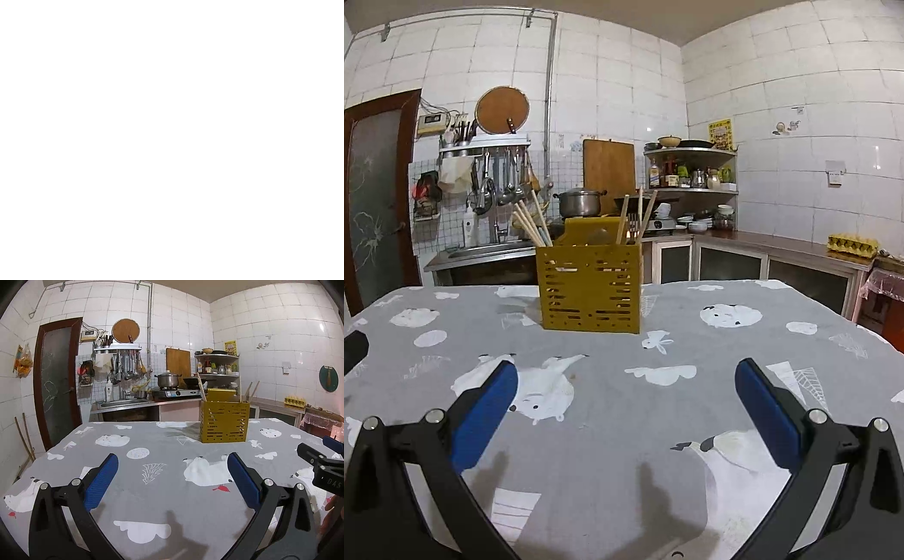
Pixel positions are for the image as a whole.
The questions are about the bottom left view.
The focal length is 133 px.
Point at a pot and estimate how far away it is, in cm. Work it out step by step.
Location: (168, 380)
Endpoints: (157, 380), (179, 379)
Size in the image = sqrt((179 - 157)^2 + (380 - 379)^2) = 22 px
Actual size ≈ 23.8 cm
Depth = focal length * actual size / size in the image = 133 * 23.8 / 22 = 143.9 cm
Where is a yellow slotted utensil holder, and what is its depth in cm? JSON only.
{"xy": [224, 422], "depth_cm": 38.1}
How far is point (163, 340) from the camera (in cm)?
168.1
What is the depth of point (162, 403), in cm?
120.2
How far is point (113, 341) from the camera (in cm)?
131.7
